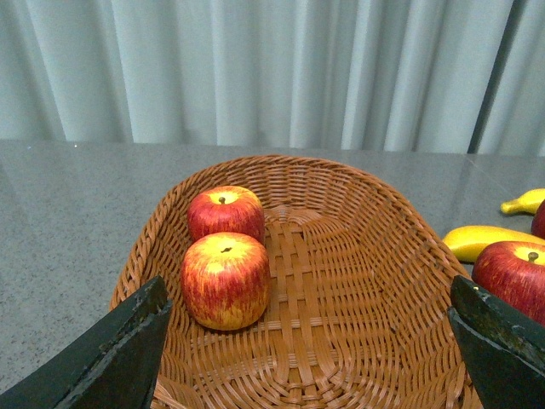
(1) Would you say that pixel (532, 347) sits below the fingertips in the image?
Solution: Yes.
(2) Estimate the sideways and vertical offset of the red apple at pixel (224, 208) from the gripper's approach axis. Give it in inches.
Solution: left by 2.0, then down by 3.1
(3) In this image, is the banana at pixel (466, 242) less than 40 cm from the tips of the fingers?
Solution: Yes.
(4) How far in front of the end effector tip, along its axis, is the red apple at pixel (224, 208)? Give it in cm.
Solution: 18.2
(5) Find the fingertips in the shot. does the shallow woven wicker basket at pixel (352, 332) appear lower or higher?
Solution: Lower.
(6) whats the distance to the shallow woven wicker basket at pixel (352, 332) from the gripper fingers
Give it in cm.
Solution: 18.3
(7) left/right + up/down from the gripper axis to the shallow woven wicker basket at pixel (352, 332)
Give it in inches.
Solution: right by 2.1, then down by 5.6
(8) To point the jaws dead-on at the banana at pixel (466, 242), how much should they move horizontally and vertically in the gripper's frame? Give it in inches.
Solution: right by 7.5, then down by 5.2
